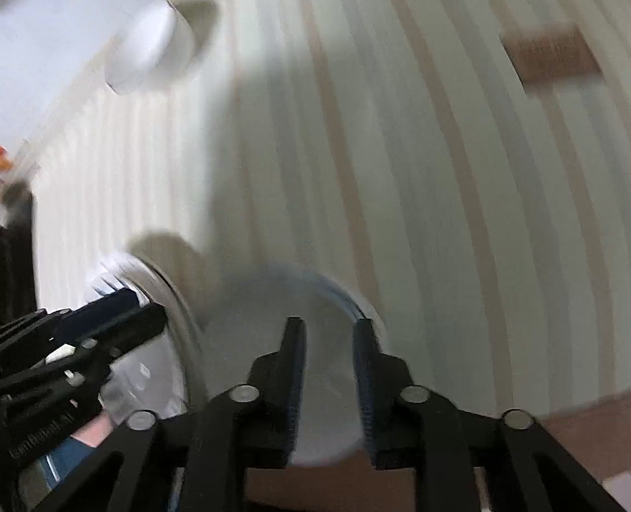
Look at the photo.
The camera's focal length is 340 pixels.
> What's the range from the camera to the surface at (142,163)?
33.8 cm
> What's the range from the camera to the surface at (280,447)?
6.8 cm
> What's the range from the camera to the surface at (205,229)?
29.0 cm
